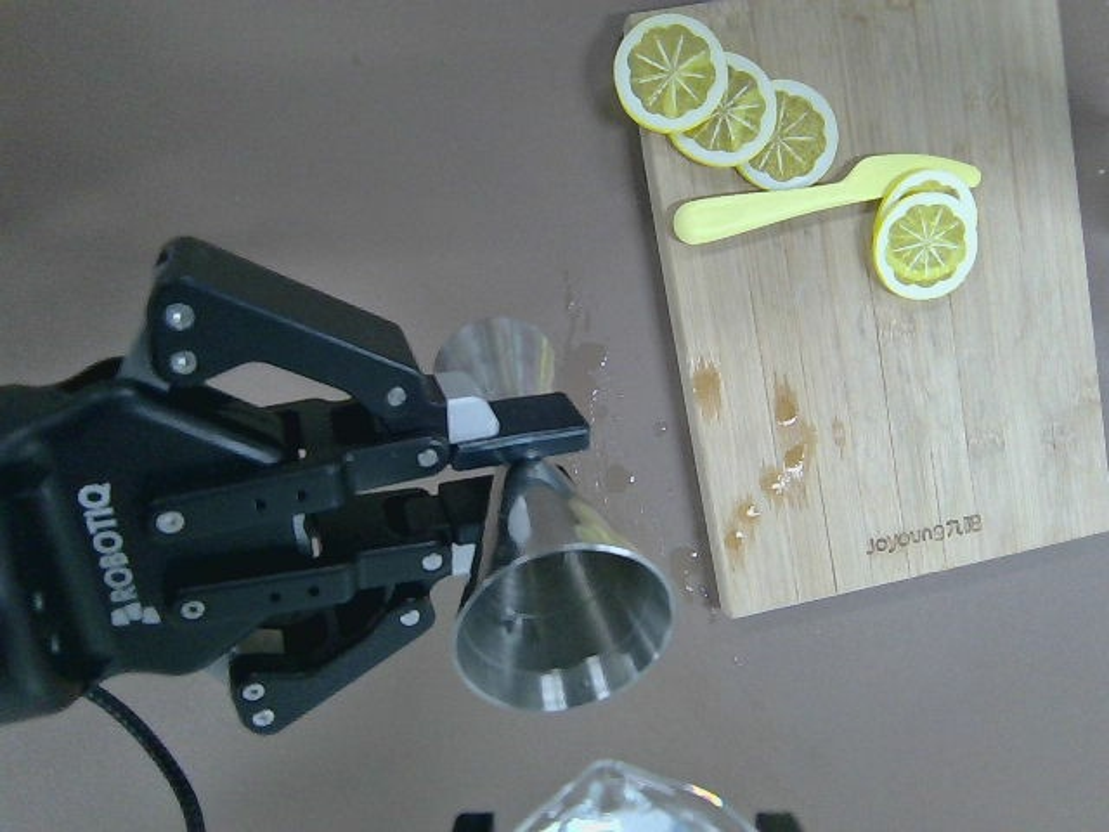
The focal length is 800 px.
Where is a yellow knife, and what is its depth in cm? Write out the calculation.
Position in the image: (711, 217)
Edge pixels: (675, 223), (961, 163)
Apparent span = sqrt((961 - 675)^2 + (223 - 163)^2) = 292 px
True span ≈ 16.1 cm
Distance = focal length * true span / apparent span = 800 * 16.1 / 292 = 44.1 cm
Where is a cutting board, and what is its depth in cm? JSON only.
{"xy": [884, 437], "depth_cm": 44.7}
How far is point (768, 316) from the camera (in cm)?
43.2
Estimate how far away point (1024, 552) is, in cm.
48.4
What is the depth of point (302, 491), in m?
0.187
